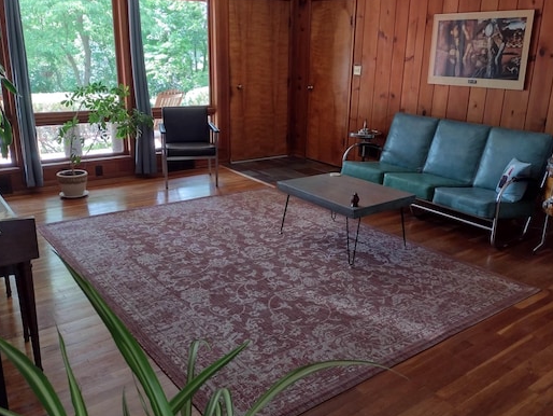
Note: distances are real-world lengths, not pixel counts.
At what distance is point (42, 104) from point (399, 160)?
3667 millimetres

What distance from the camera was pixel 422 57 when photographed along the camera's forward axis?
194 inches

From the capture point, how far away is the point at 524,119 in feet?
13.8

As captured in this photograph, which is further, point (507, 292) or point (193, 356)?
point (507, 292)

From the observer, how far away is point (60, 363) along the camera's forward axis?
2303mm

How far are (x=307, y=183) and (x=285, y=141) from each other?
3.09 meters

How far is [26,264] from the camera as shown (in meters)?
2.10

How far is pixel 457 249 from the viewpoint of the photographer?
3.73 metres

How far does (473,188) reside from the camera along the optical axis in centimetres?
411

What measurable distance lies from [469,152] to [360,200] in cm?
152

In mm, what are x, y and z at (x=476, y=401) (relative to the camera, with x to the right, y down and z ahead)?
(853, 824, 2086)

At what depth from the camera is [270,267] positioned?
3311mm

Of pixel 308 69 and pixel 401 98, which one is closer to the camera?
pixel 401 98

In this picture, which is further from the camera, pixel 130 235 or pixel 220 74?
pixel 220 74

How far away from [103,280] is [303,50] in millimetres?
4379

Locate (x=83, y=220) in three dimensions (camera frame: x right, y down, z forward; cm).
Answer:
(-163, 10, 415)

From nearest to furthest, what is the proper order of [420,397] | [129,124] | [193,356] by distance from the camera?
[193,356] → [420,397] → [129,124]

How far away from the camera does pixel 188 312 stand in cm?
276

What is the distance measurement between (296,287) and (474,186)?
2.05 meters

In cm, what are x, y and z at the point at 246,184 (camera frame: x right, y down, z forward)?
(-32, -26, 537)

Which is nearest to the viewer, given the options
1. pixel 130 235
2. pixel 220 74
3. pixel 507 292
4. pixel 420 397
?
pixel 420 397

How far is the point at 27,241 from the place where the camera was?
1.99 meters

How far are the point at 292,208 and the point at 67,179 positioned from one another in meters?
2.18
